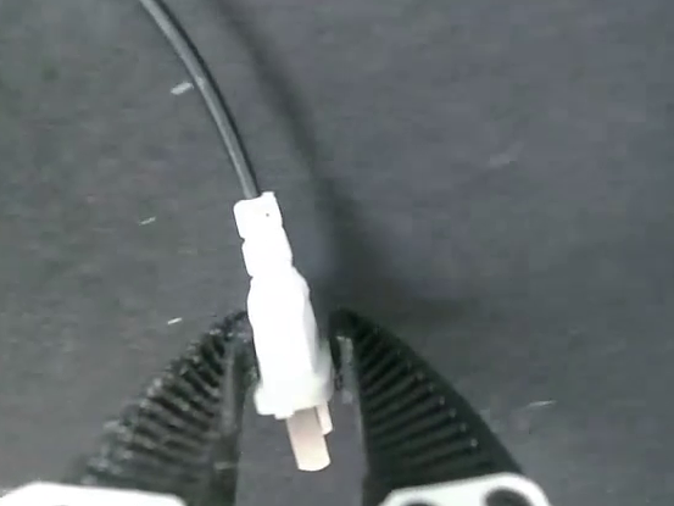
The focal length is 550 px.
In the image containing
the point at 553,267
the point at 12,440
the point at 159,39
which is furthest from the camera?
the point at 12,440

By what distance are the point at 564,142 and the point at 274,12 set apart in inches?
2.46

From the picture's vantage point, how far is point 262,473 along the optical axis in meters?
0.164

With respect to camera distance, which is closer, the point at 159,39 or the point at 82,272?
the point at 159,39

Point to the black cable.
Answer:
(196, 70)

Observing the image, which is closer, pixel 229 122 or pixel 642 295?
pixel 229 122

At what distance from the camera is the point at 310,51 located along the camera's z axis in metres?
0.106

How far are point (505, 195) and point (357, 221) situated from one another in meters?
0.032

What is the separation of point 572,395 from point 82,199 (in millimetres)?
129

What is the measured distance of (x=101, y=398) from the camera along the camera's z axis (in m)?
0.153

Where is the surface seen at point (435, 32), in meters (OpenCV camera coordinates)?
(0.018, -0.041, 0.104)

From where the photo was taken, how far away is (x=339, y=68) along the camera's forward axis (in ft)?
0.353

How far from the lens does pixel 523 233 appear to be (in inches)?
4.85

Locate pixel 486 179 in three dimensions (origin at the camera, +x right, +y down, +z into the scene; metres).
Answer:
(0.032, -0.015, 0.118)

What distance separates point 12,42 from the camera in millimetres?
108

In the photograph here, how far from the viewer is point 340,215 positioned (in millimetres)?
123

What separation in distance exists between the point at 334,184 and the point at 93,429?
103 mm

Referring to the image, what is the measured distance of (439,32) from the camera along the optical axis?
10.4 cm

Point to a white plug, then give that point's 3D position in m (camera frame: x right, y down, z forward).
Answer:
(274, 295), at (-0.012, 0.009, 0.111)
